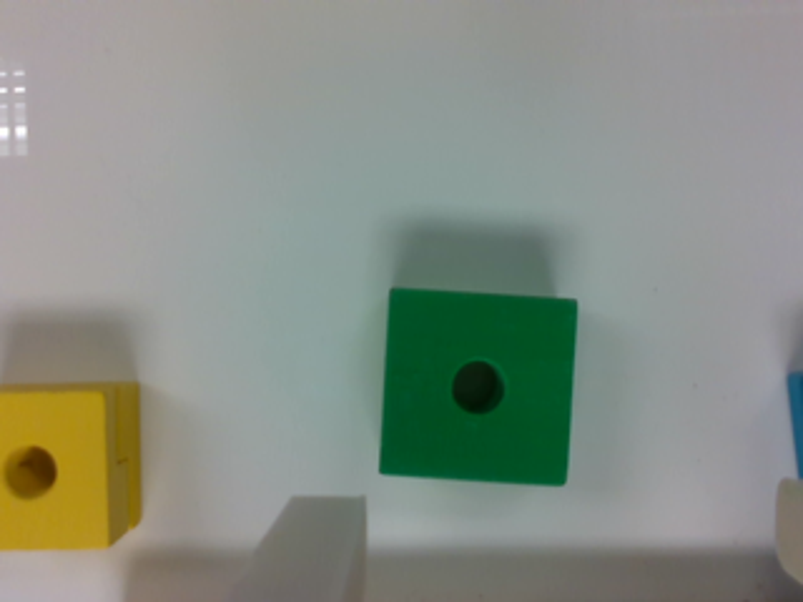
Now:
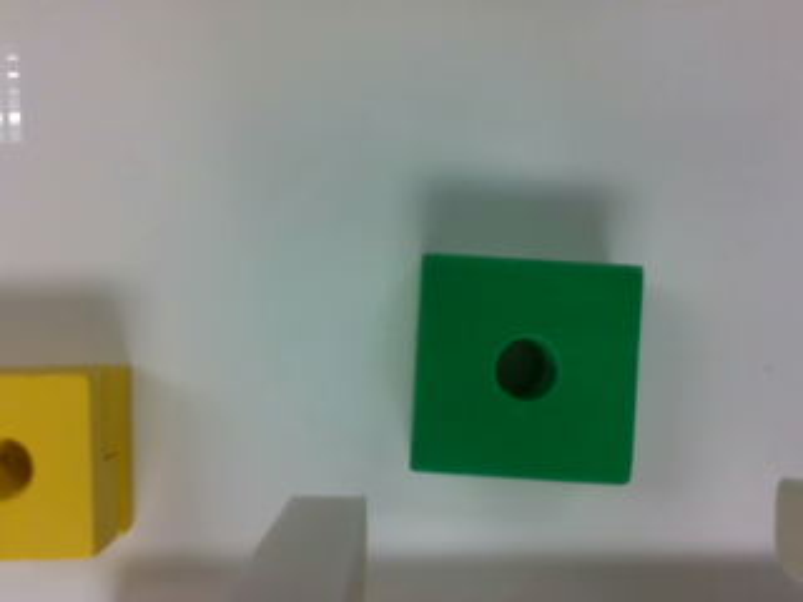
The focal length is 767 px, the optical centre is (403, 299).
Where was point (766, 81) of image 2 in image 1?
[691, 136]
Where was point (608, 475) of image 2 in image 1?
[548, 478]
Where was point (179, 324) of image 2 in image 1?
[181, 347]
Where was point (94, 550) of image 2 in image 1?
[109, 542]
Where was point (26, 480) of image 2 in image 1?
[50, 481]
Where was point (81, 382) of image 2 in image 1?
[97, 398]
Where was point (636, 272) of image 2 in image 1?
[571, 304]
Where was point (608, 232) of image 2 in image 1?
[553, 266]
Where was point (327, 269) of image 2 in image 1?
[310, 299]
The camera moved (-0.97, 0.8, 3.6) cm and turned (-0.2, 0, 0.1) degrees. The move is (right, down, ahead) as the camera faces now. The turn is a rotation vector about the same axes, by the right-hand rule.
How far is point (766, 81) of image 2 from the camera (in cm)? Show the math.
Same point in image 1: (691, 136)
Lens distortion: small
With the camera's turn undone = (691, 136) rotated by (0.2, 0, -0.1) degrees = (691, 133)
Parallax in x = 691 - 766 = -75 px
Pixels from centre = 691 - 403 = 288 px
Depth = (focal length × move right - pixels from centre × move ahead) / parallax = (767 × (-0.97) - 288 × 3.6) / (-75) = (-743.99 - 1036.8) / (-75) = -1780.79 / (-75) = 23.7 cm
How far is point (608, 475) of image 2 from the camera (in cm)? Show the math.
Same point in image 1: (548, 478)
Lens distortion: small
With the camera's turn undone = (548, 478) rotated by (0.2, 0, -0.1) degrees = (548, 475)
Parallax in x = 548 - 608 = -60 px
Pixels from centre = 548 - 403 = 145 px
Depth = (focal length × move right - pixels from centre × move ahead) / parallax = (767 × (-0.97) - 145 × 3.6) / (-60) = (-743.99 - 522) / (-60) = -1265.99 / (-60) = 21.1 cm
